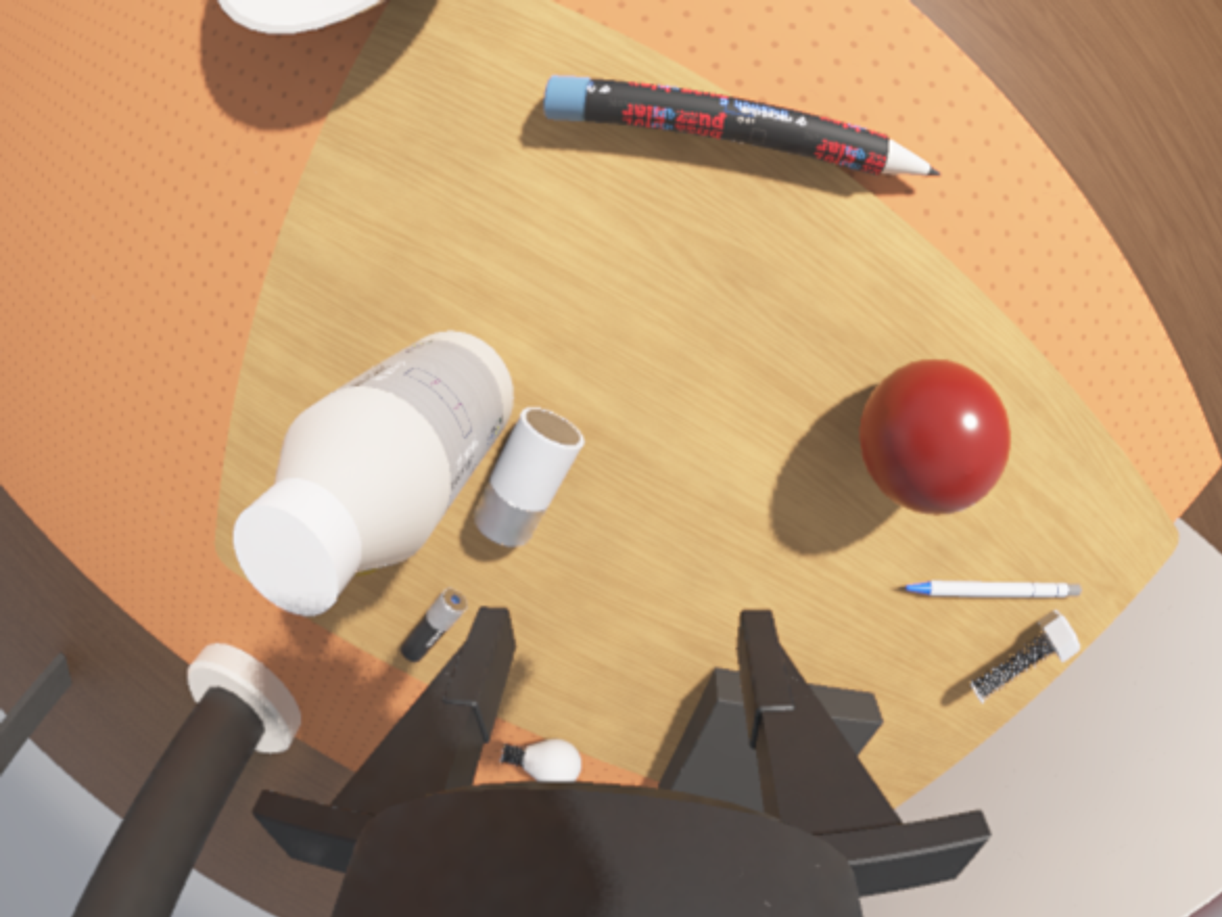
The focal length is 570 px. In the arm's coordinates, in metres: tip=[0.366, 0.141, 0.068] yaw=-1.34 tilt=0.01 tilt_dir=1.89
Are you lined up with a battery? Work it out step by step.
Battery: at (527, 477)
Spot straight below the gripper: (645, 439)
Offset right in the picture ~ -0.042 m
Offset up in the picture ~ -0.004 m
Picture right, in the arm's axes = (cos(yaw), sin(yaw)) = (cos(-1.34), sin(-1.34)) = (0.229, -0.973)
Picture up, in the arm's axes = (-sin(yaw), cos(yaw)) = (0.973, 0.229)
Move = offset right * picture right + offset up * picture up = -0.042 * (0.229, -0.973) + (-0.004) * (0.973, 0.229) = (-0.014, 0.040) m
New position = tip + move = (0.366, 0.141) + (-0.014, 0.040) = (0.352, 0.181) m
Distance to move = sqrt((-0.014)**2 + 0.040**2) = 0.042 m
Lined up (within 0.02 m)? 0.042 >= 0.02, so no
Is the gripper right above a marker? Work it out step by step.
Marker: at (727, 122)
Spot straight below the gripper: (645, 439)
Offset right in the picture ~ 0.028 m
Offset up in the picture ~ 0.120 m
Picture right, in the arm's axes = (cos(yaw), sin(yaw)) = (cos(-1.34), sin(-1.34)) = (0.229, -0.973)
Picture up, in the arm's axes = (-sin(yaw), cos(yaw)) = (0.973, 0.229)
Move = offset right * picture right + offset up * picture up = 0.028 * (0.229, -0.973) + 0.120 * (0.973, 0.229) = (0.123, 0.000) m
New position = tip + move = (0.366, 0.141) + (0.123, 0.000) = (0.489, 0.141) m
Distance to move = sqrt(0.123**2 + 0.000**2) = 0.123 m
Lined up (within 0.02 m)? 0.123 >= 0.02, so no
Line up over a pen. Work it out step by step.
Pen: at (997, 590)
Spot straight below the gripper: (645, 439)
Offset right in the picture ~ 0.176 m
Offset up in the picture ~ -0.073 m
Picture right, in the arm's axes = (cos(yaw), sin(yaw)) = (cos(-1.34), sin(-1.34)) = (0.229, -0.973)
Picture up, in the arm's axes = (-sin(yaw), cos(yaw)) = (0.973, 0.229)
Move = offset right * picture right + offset up * picture up = 0.176 * (0.229, -0.973) + (-0.073) * (0.973, 0.229) = (-0.031, -0.188) m
New position = tip + move = (0.366, 0.141) + (-0.031, -0.188) = (0.335, -0.047) m
Distance to move = sqrt((-0.031)**2 + (-0.188)**2) = 0.191 m
Lined up already (within 0.02 m)? 0.191 >= 0.02, so no
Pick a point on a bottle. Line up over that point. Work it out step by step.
Bottle: at (372, 468)
Spot straight below the gripper: (645, 439)
Offset right in the picture ~ -0.061 m
Offset up in the picture ~ 0.033 m (as if seen from straight overhead; perspective puts the point's pixel below the landing spot)
Picture right, in the arm's axes = (cos(yaw), sin(yaw)) = (cos(-1.34), sin(-1.34)) = (0.229, -0.973)
Picture up, in the arm's axes = (-sin(yaw), cos(yaw)) = (0.973, 0.229)
Move = offset right * picture right + offset up * picture up = -0.061 * (0.229, -0.973) + 0.033 * (0.973, 0.229) = (0.018, 0.067) m
New position = tip + move = (0.366, 0.141) + (0.018, 0.067) = (0.384, 0.208) m
Distance to move = sqrt(0.018**2 + 0.067**2) = 0.069 m
Lined up already (within 0.02 m)? 0.069 >= 0.02, so no
